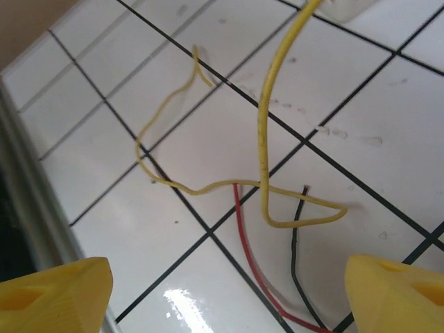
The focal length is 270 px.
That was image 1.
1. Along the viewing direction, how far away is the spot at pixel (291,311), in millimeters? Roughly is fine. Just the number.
170
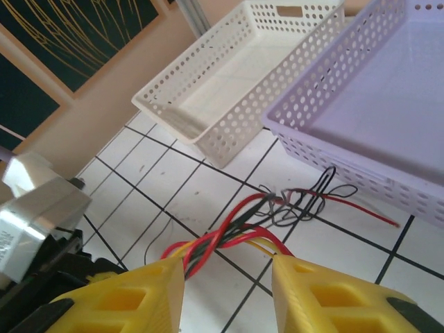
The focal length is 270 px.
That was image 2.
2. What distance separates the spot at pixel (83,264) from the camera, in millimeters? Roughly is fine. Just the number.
186
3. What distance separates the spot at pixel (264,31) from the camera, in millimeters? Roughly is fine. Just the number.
604
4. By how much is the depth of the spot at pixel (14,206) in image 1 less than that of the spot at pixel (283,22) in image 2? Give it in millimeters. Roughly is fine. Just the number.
264
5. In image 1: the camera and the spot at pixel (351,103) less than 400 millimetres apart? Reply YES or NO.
YES
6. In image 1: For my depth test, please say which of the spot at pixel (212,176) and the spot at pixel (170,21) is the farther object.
spot at pixel (170,21)
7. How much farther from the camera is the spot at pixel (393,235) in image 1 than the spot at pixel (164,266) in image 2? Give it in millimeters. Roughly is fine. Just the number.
86
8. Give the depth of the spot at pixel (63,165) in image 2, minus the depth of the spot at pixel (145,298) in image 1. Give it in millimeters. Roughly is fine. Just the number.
469
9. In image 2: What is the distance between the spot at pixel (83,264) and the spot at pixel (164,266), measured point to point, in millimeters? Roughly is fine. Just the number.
135
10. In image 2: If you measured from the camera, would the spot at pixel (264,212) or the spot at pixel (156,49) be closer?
spot at pixel (264,212)
